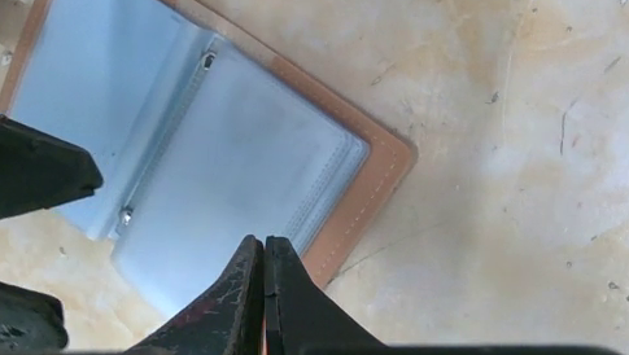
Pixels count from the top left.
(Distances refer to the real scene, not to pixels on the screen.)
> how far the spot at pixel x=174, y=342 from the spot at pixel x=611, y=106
~14 centimeters
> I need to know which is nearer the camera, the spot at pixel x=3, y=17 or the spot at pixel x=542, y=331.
the spot at pixel x=542, y=331
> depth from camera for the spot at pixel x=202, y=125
~20 centimeters
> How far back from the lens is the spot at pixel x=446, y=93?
~17 centimeters
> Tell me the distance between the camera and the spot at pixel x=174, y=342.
~8 centimeters
